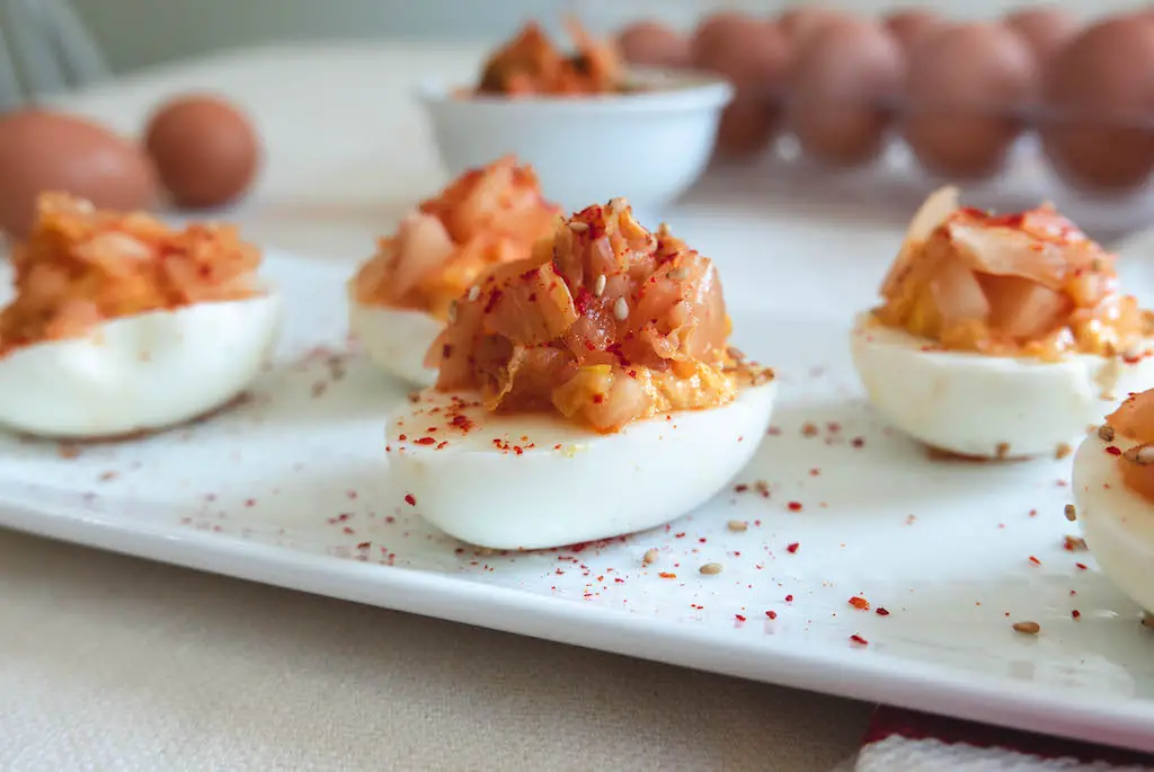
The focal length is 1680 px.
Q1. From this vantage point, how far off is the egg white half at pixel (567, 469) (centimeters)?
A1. Looks like 24.8cm.

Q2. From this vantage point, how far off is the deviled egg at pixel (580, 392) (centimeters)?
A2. Looks like 25.1cm.

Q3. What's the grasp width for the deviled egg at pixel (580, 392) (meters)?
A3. 0.046m or so.

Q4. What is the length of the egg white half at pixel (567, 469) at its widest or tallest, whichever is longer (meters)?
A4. Best guess, 0.053m.

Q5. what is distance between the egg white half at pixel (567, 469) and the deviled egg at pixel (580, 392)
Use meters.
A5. approx 0.012m

